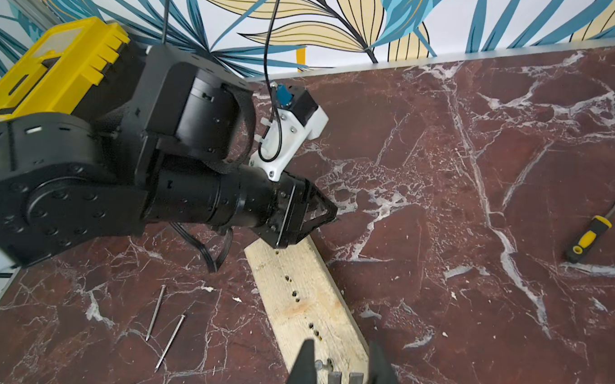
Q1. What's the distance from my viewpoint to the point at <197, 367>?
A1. 40.8 cm

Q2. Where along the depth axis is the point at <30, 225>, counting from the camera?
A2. 19.0 cm

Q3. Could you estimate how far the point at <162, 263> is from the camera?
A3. 50.7 cm

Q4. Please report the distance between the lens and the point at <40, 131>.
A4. 20.8 cm

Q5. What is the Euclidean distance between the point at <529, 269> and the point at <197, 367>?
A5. 41.4 cm

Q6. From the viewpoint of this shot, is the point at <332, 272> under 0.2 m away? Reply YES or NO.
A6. NO

